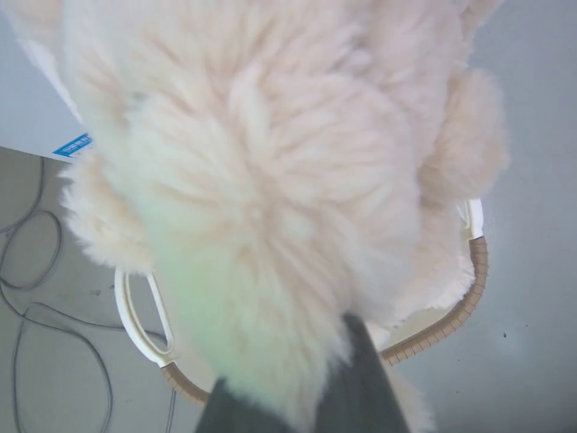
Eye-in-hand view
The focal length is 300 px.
the spot at x=134, y=393 camera distance (cm):
45
depth reading for the spot at x=14, y=399 (cm):
48
the spot at x=528, y=82 to the spot at x=556, y=169 dist (cm):
12
viewer distance to the spot at x=21, y=223 (cm):
55
point-to-point distance the spot at x=563, y=44–the spot at x=512, y=172 (cm):
19
depth to the spot at x=556, y=169 (cm):
34
the spot at x=563, y=44 camera distance (cm):
35
Euclidean distance the spot at x=14, y=399 to the spot at x=134, y=393 (cm):
21
